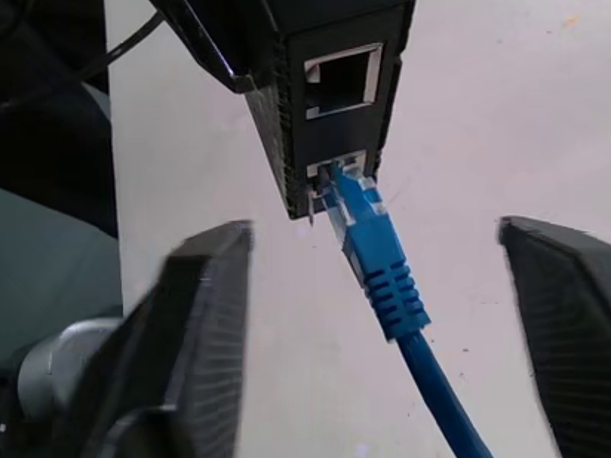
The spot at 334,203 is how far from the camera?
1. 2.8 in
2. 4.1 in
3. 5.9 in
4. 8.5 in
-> 2.
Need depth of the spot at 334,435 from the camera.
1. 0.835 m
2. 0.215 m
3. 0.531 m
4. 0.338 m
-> 2.
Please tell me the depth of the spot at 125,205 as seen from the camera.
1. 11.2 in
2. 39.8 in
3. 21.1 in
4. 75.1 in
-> 1.
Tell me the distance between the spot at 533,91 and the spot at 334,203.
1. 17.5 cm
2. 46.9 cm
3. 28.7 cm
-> 1.
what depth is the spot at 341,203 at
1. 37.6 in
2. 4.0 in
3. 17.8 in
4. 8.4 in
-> 2.
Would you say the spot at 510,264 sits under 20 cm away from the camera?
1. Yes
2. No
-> 1.
